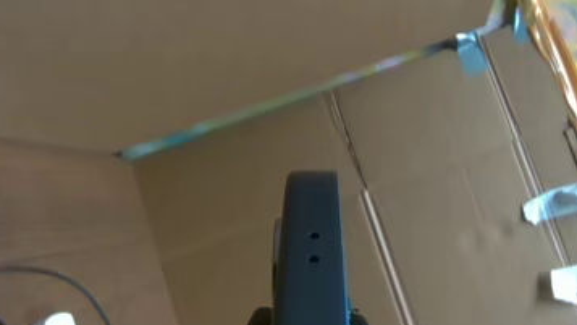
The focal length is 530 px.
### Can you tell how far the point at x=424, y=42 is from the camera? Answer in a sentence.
The picture puts the point at x=424, y=42 at a depth of 37.4 inches.

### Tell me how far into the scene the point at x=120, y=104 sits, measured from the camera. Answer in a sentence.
Seen from the camera, the point at x=120, y=104 lies at a depth of 30.6 inches.

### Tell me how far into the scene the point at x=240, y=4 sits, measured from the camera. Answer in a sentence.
The distance between the lens and the point at x=240, y=4 is 23.0 inches.

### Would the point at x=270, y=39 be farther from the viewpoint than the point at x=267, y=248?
No

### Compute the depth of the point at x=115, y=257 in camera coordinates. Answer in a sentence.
The camera sees the point at x=115, y=257 at a depth of 36.9 inches.

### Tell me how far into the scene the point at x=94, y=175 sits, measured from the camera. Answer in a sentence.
From the viewpoint of this photo, the point at x=94, y=175 is 38.0 inches away.

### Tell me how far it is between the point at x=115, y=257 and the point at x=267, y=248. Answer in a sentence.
The distance of the point at x=115, y=257 from the point at x=267, y=248 is about 11.1 inches.

